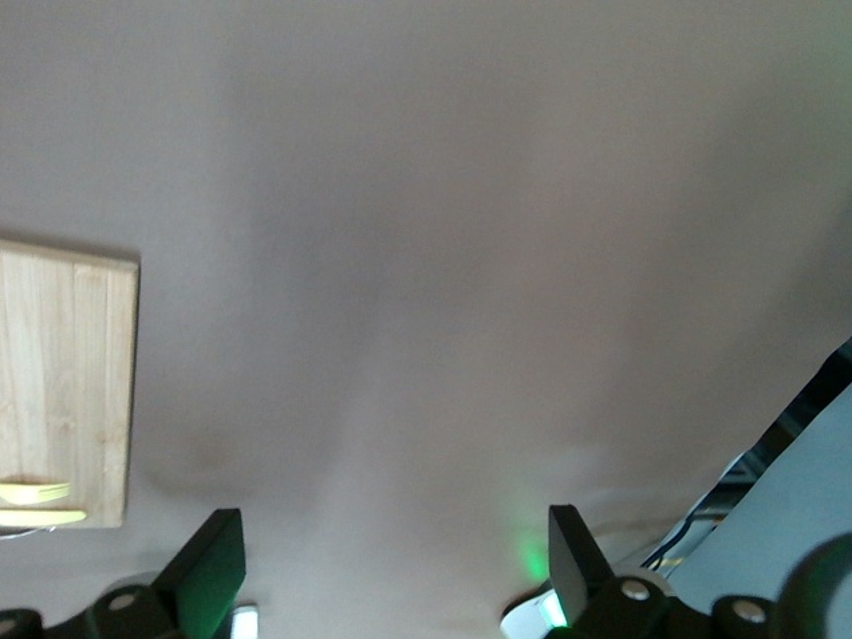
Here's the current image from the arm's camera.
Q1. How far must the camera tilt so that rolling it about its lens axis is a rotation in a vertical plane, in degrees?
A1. 52 deg

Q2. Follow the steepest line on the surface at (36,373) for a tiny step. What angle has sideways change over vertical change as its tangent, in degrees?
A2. 89 deg

